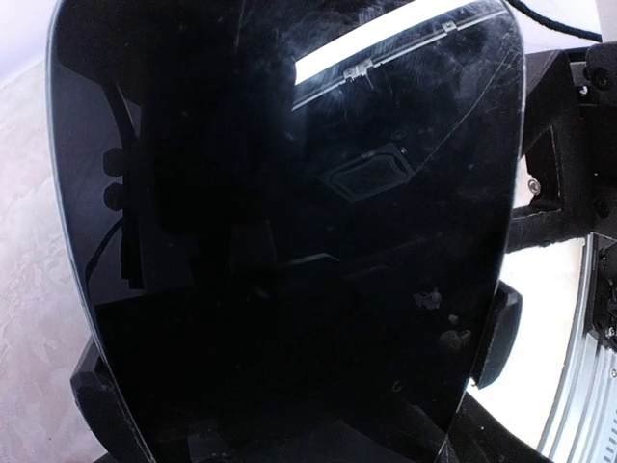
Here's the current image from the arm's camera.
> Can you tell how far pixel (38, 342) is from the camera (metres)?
About 0.179 metres.
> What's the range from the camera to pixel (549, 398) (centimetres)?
Estimated at 22.6 centimetres.
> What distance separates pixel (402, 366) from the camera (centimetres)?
Looks like 6.0 centimetres.
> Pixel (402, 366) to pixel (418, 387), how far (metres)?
About 0.007 metres.
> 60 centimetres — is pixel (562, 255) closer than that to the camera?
yes
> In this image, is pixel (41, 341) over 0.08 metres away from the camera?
yes
